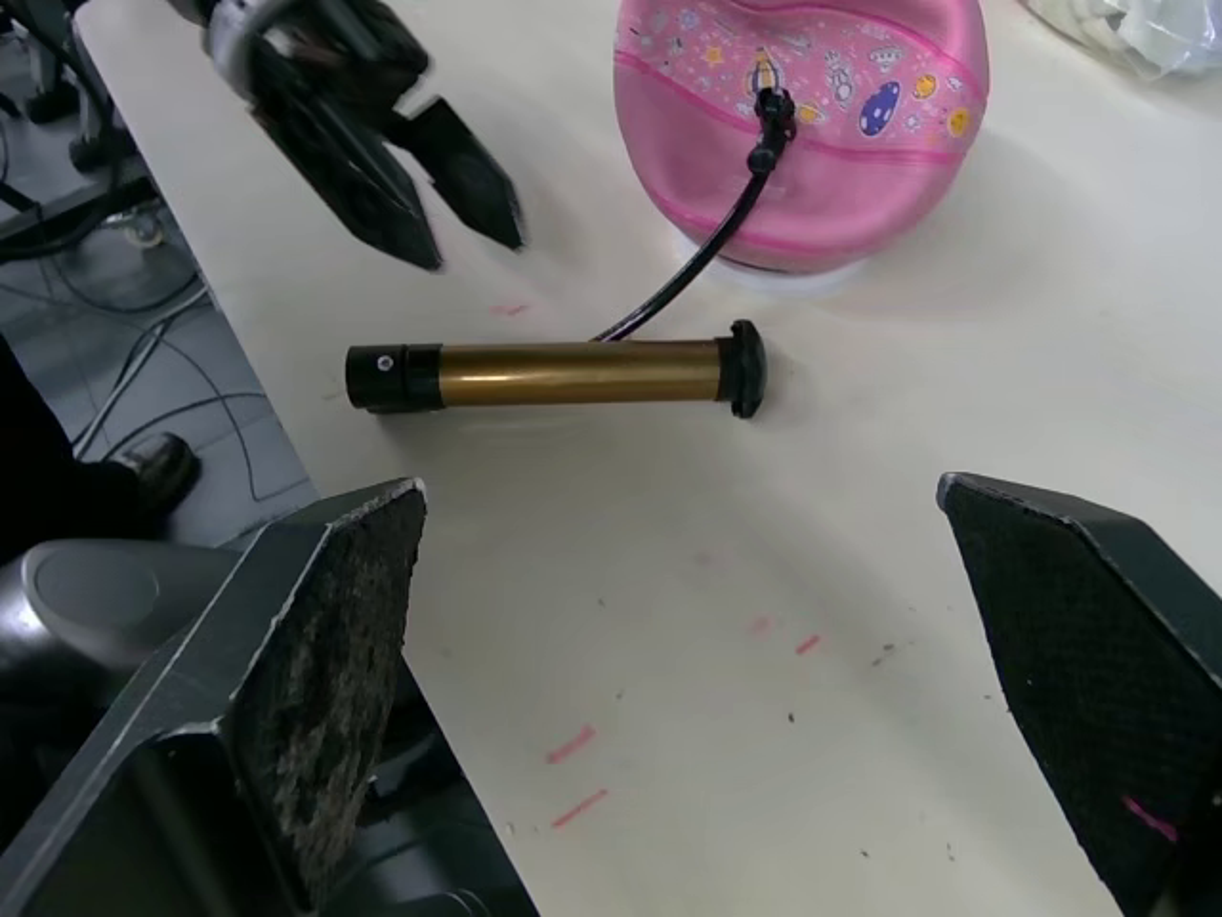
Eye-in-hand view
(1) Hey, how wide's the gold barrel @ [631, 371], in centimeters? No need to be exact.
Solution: Approx. 3 centimeters
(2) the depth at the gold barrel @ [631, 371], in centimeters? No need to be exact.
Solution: Approx. 34 centimeters
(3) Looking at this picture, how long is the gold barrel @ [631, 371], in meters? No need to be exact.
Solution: Approx. 0.13 meters
